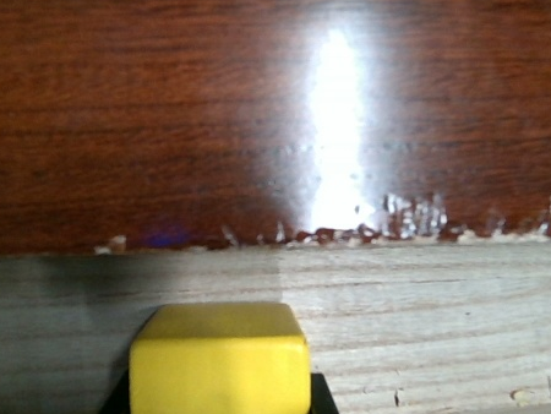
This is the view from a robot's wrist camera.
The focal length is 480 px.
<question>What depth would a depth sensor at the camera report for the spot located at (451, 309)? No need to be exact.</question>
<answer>194 mm</answer>
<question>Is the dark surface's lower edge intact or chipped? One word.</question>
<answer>Chipped</answer>
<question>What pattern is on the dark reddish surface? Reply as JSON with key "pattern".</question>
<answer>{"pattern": "wood grain"}</answer>
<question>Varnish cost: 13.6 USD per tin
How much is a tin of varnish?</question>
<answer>A tin of varnish costs 13.6 USD.</answer>
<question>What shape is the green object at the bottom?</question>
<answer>The object at the bottom is yellow, not green, and it looks like a block.</answer>
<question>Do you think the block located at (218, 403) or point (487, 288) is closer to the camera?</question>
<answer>the block located at (218, 403)</answer>
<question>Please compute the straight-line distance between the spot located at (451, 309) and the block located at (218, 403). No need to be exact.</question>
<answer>111 mm</answer>
